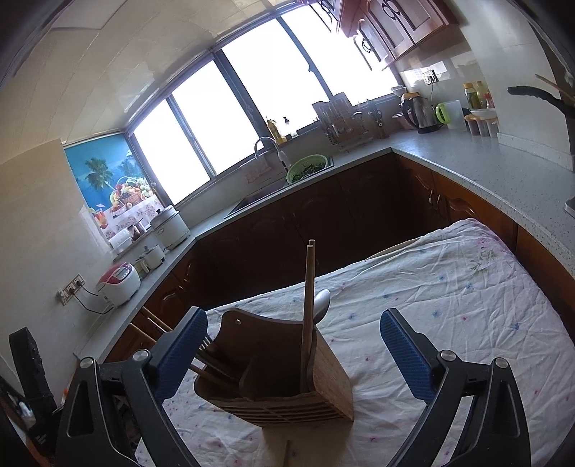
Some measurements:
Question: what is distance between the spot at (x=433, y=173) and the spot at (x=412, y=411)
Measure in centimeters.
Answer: Approximately 75.6 centimeters

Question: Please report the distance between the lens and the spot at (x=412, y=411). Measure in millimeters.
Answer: Approximately 178 millimeters

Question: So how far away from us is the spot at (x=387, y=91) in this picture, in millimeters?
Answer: Approximately 1399 millimeters

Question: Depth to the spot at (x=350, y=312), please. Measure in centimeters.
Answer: Approximately 37.1 centimeters

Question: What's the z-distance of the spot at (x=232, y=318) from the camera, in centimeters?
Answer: Approximately 21.5 centimeters

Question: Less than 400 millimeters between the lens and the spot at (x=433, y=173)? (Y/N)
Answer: N

